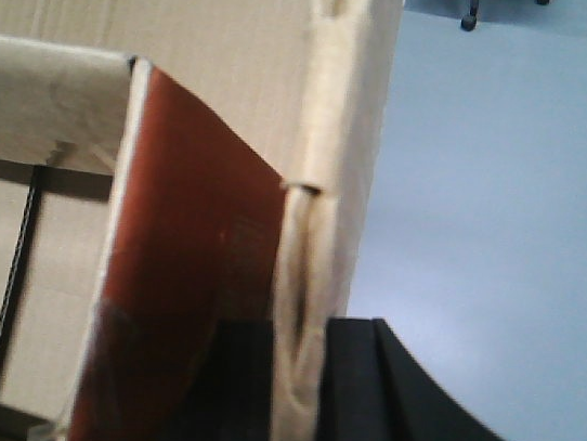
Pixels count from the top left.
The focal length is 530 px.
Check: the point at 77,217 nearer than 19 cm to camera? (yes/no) No
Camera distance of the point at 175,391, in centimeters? Approx. 15.7 cm
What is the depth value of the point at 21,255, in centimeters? Approx. 27.1 cm
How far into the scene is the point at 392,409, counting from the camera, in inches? Approx. 3.3 in
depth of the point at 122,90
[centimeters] Approx. 14.5 cm
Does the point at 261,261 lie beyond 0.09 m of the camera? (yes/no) Yes
